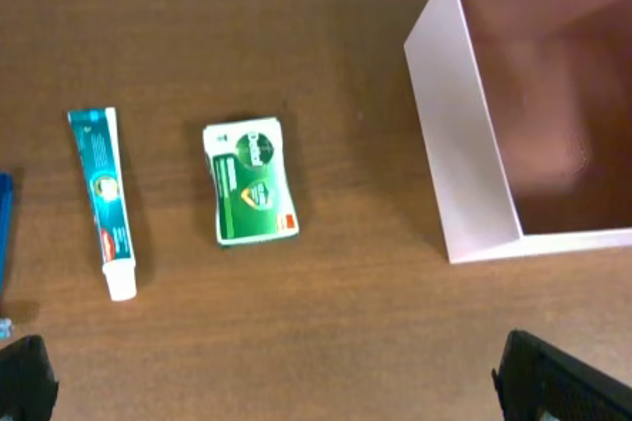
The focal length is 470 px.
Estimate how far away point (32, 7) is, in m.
0.384
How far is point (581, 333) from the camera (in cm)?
33.5
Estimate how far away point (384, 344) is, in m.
0.323
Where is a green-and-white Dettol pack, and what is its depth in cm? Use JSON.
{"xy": [244, 144], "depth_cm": 32.7}
